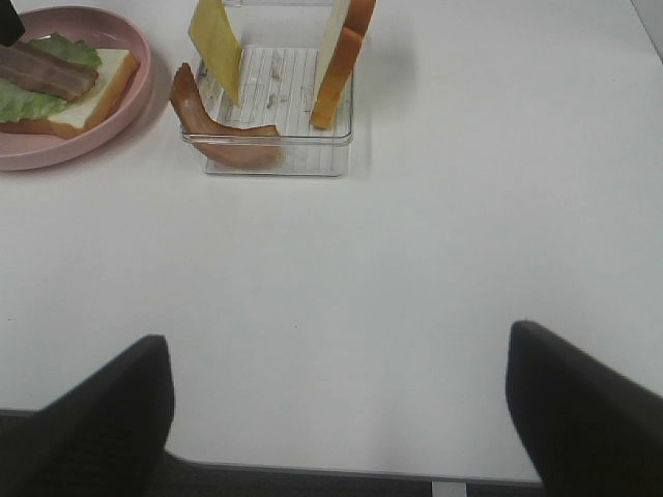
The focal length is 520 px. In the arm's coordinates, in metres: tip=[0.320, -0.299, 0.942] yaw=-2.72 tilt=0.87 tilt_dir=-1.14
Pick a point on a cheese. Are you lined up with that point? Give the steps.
Cheese: at (210, 30)
Spot straight below the gripper: (328, 457)
Error right in the picture ≈ -0.100 m
Error up in the picture ≈ 0.342 m
Picture right, in the arm's axes = (cos(yaw), sin(yaw)) = (cos(-2.72), sin(-2.72)) = (-0.912, -0.409)
Picture up, in the arm's axes = (-sin(yaw), cos(yaw)) = (0.409, -0.912)
Move = error right * picture right + error up * picture up = -0.100 * (-0.912, -0.409) + 0.342 * (0.409, -0.912) = (0.231, -0.271) m
Goal = tip + move = (0.320, -0.299) + (0.231, -0.271) = (0.551, -0.570) m
Length of the move = sqrt(0.231^2 + (-0.271)^2) = 0.356 m
Lined up (within 0.02 m)? 0.356 >= 0.02, so no
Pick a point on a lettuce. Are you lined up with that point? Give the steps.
Lettuce: at (19, 104)
Spot straight below the gripper: (328, 457)
Error right in the picture ≈ -0.258 m
Error up in the picture ≈ 0.278 m
Picture right, in the arm's axes = (cos(yaw), sin(yaw)) = (cos(-2.72), sin(-2.72)) = (-0.912, -0.409)
Picture up, in the arm's axes = (-sin(yaw), cos(yaw)) = (0.409, -0.912)
Move = error right * picture right + error up * picture up = -0.258 * (-0.912, -0.409) + 0.278 * (0.409, -0.912) = (0.349, -0.148) m
Goal = tip + move = (0.320, -0.299) + (0.349, -0.148) = (0.669, -0.447) m
Length of the move = sqrt(0.349^2 + (-0.148)^2) = 0.379 m
Lined up (within 0.02 m)? 0.379 >= 0.02, so no
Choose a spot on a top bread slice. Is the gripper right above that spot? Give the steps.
Top bread slice: at (346, 30)
Spot straight below the gripper: (328, 457)
Error right in the picture ≈ 0.015 m
Error up in the picture ≈ 0.280 m
Picture right, in the arm's axes = (cos(yaw), sin(yaw)) = (cos(-2.72), sin(-2.72)) = (-0.912, -0.409)
Picture up, in the arm's axes = (-sin(yaw), cos(yaw)) = (0.409, -0.912)
Move = error right * picture right + error up * picture up = 0.015 * (-0.912, -0.409) + 0.280 * (0.409, -0.912) = (0.101, -0.261) m
Goal = tip + move = (0.320, -0.299) + (0.101, -0.261) = (0.421, -0.560) m
Length of the move = sqrt(0.101^2 + (-0.261)^2) = 0.280 m
Lined up (within 0.02 m)? 0.280 >= 0.02, so no
